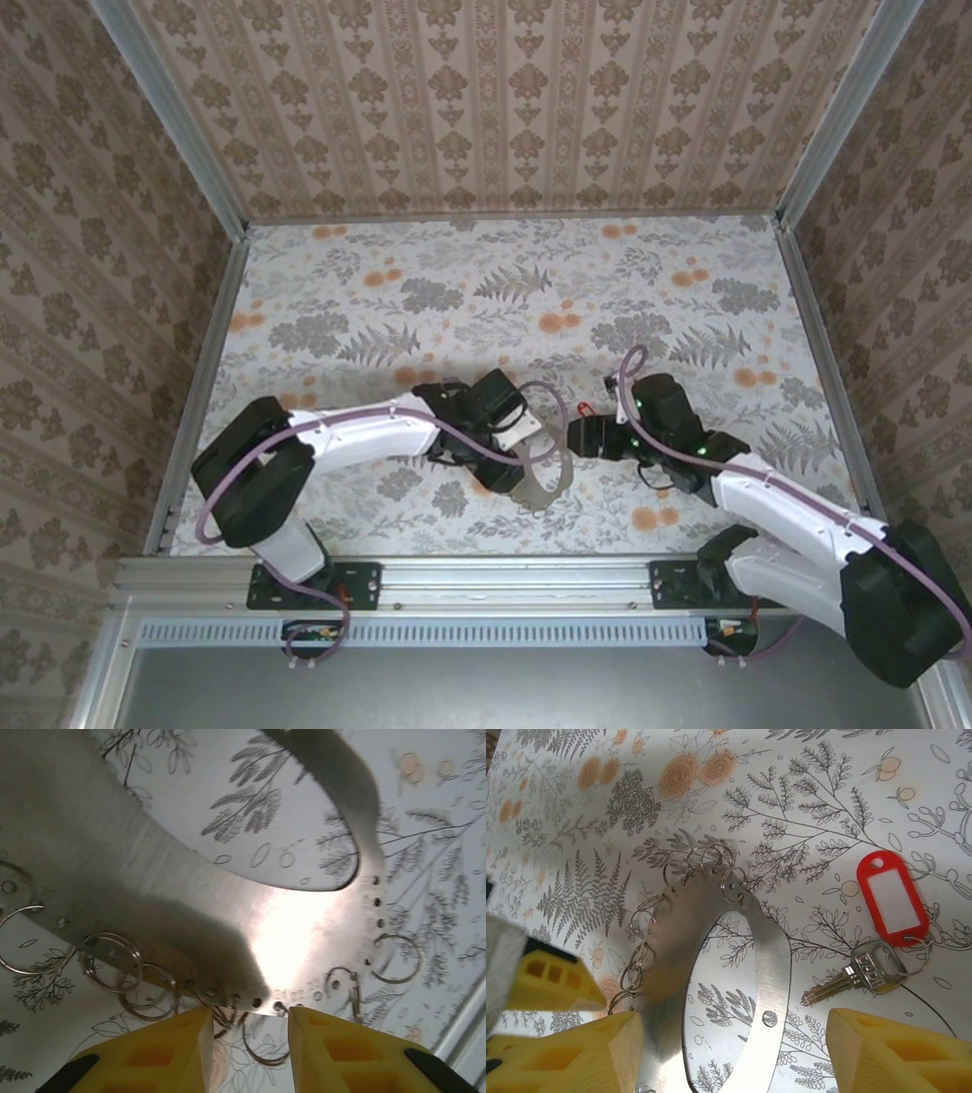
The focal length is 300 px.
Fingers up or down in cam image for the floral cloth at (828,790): up
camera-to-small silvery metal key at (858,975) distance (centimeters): 14.4
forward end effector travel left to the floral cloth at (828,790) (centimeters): 11.6
